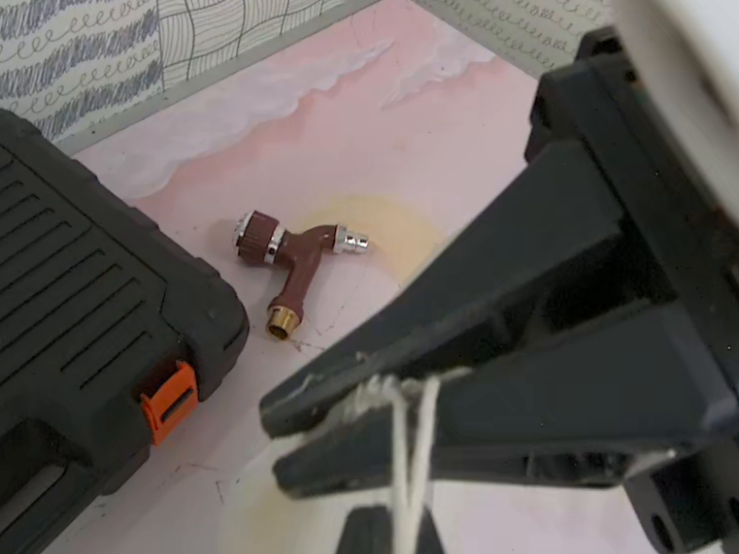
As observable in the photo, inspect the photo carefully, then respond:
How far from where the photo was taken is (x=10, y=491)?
40.4 cm

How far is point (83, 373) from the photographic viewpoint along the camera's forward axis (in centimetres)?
39.6

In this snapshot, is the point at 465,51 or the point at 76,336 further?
the point at 465,51

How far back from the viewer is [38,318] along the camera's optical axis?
16.21 inches

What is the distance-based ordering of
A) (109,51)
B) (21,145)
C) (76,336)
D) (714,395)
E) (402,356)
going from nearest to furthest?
(714,395)
(402,356)
(76,336)
(21,145)
(109,51)

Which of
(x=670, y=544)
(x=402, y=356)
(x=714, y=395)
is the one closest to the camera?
(x=714, y=395)

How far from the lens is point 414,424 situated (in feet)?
0.403

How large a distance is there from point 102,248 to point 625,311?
0.397 meters

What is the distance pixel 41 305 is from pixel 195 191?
20.0 cm

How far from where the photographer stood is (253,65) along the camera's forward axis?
0.732 metres

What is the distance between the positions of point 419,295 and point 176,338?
0.315m

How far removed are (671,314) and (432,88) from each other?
25.52 inches

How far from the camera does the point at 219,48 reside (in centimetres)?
70.7

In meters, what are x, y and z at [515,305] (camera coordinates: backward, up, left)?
(-0.134, -0.005, -0.030)

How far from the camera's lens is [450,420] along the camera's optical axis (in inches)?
4.80

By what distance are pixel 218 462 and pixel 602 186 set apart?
1.268 feet

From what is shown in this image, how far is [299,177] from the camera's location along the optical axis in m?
0.619

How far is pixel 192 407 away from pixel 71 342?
8.7 centimetres

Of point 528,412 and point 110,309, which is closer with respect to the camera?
point 528,412

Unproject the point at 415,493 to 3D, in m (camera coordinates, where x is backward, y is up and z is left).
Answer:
(-0.101, -0.029, -0.007)

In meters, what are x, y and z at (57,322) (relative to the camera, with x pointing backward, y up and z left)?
(-0.411, -0.023, 0.188)

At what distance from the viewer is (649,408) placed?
0.368 feet

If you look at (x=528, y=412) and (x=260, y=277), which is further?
(x=260, y=277)
